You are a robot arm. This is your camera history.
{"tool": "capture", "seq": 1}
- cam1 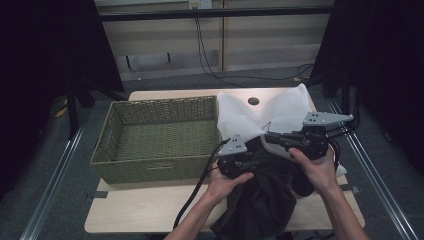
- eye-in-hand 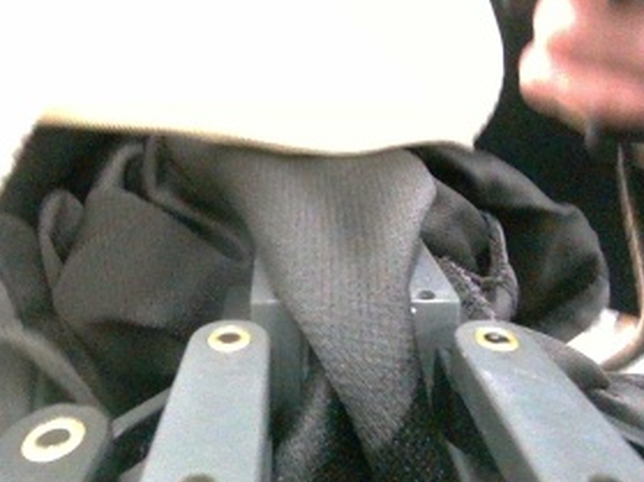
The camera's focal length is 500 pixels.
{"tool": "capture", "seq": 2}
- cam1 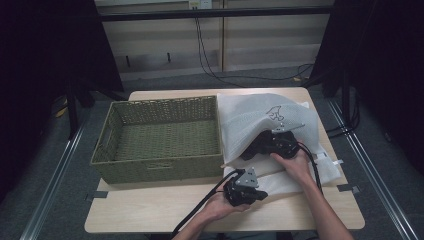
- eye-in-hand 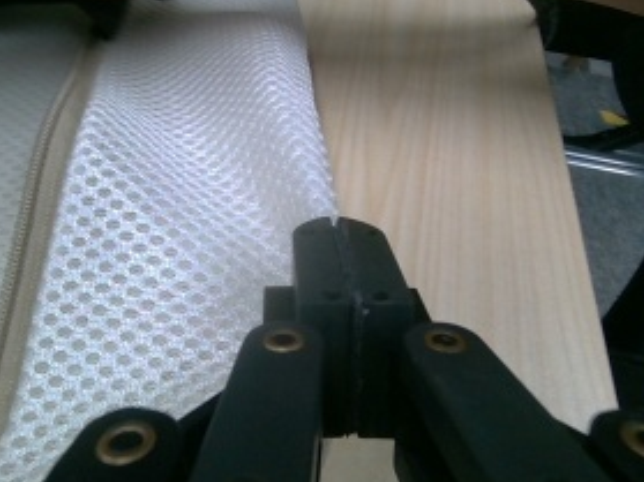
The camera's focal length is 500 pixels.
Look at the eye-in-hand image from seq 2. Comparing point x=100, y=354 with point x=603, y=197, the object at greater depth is point x=603, y=197.
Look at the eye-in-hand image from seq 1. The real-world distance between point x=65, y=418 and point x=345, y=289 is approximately 45 mm.
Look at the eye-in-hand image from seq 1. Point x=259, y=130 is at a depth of 94 mm.
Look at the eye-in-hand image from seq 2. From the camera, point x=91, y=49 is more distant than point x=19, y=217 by 50 mm.
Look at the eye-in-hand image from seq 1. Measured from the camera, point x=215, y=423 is 57 mm away.
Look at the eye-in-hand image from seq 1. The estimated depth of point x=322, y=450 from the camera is 76 mm.
